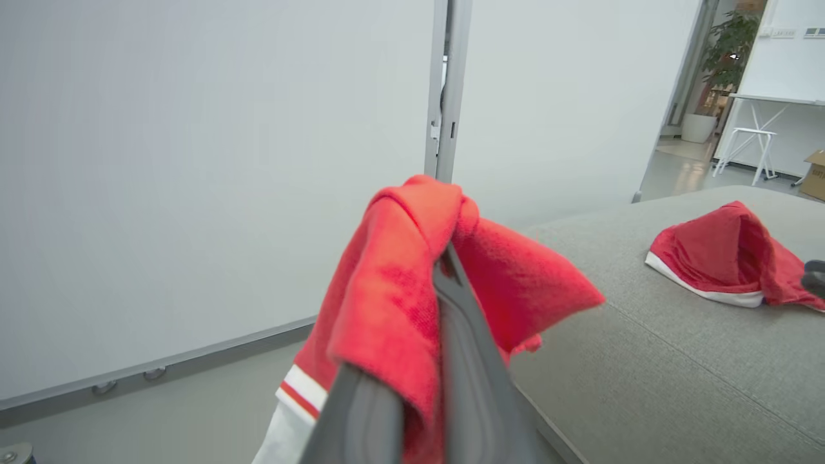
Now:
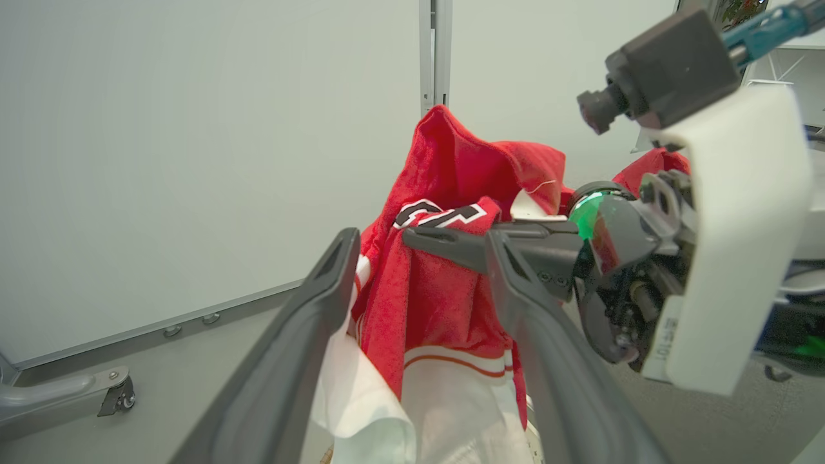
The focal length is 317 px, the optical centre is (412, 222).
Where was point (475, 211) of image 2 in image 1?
out of view
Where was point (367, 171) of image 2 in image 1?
[359, 205]
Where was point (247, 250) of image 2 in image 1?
[206, 293]
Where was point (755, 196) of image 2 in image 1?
out of view
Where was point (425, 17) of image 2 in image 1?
[438, 42]
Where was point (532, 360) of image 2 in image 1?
on the gripper
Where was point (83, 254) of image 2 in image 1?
out of view
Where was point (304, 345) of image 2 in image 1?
on the gripper
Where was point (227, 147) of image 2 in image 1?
[190, 168]
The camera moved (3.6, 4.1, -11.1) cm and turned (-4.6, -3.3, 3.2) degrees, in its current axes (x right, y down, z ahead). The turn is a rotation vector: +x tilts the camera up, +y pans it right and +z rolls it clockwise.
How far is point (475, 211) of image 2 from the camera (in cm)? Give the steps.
In image 1: out of view, so can't triangulate
Estimated depth ≈ 15.4 cm
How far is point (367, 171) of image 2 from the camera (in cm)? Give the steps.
In image 1: (359, 205)
Lens distortion: small
Without the rotation = (359, 205) rotated by (4.6, 3.3, -3.2) degrees = (376, 182)
Shift in y = 182 - 171 = 11 px
Pixels from centre = 182 - 222 = -40 px
Depth = (focal length * move down - pixels from centre * move ahead) / shift = (317 * 4.1 - (-40) * (-11.1)) / 11 = (1299.7 - 444) / 11 = 855.7 / 11 = 77.8 cm
